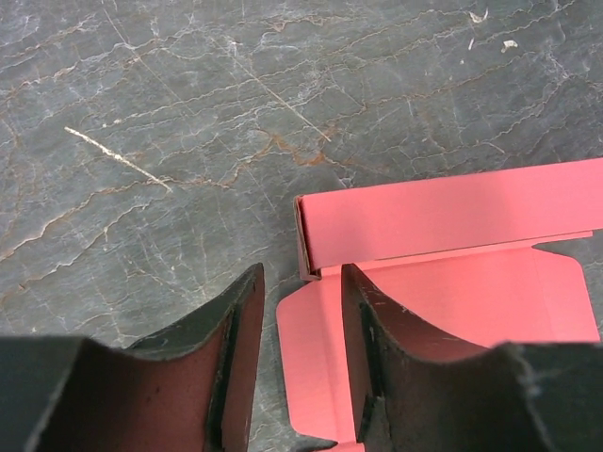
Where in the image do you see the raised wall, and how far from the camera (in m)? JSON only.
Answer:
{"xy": [452, 211], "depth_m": 0.111}

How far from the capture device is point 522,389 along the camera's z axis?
0.106 ft

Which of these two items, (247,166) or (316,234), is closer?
(316,234)

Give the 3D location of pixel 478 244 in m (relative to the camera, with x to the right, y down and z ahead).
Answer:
(0.050, 0.005, 0.108)

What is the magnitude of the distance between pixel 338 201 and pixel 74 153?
0.162 meters

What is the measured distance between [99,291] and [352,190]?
0.146 metres

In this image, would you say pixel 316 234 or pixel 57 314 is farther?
pixel 57 314

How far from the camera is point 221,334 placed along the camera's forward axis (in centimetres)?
8.2

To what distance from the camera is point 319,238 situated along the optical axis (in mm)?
111

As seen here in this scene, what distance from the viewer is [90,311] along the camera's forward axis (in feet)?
0.604

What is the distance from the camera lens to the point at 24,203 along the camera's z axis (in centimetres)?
19.2

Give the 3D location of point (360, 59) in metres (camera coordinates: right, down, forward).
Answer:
(0.030, -0.095, 0.210)

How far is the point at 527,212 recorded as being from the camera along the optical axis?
4.35 inches

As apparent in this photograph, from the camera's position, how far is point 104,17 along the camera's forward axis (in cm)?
21.0

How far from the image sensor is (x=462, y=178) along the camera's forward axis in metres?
0.114

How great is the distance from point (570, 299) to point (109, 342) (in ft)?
0.763

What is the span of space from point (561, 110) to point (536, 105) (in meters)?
0.014

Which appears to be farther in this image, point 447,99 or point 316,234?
point 447,99
